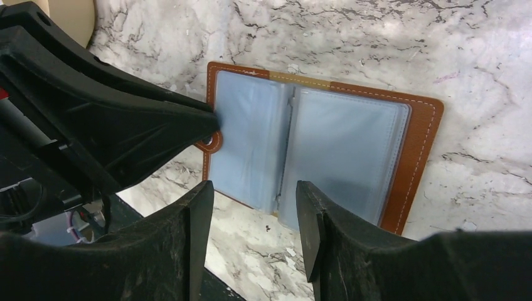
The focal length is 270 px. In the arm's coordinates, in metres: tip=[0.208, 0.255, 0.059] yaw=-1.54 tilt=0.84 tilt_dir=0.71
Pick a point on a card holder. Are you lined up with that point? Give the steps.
Card holder: pixel (339, 135)
Spot straight below the gripper: (295, 165)
Error right in the image ≈ 0.029 m
Error up in the image ≈ 0.023 m
Image right, in the arm's axes = (cos(yaw), sin(yaw)) = (cos(-1.54), sin(-1.54)) = (0.031, -1.000)
Image up, in the arm's axes = (-sin(yaw), cos(yaw)) = (1.000, 0.031)
Move = error right × image right + error up × image up = 0.029 × (0.031, -1.000) + 0.023 × (1.000, 0.031) = (0.024, -0.028) m
Goal = tip + move = (0.208, 0.255) + (0.024, -0.028) = (0.232, 0.227) m
Distance to move = √(0.024² + (-0.028)²) = 0.037 m
Lined up (within 0.02 m)? 0.037 ≥ 0.02, so no
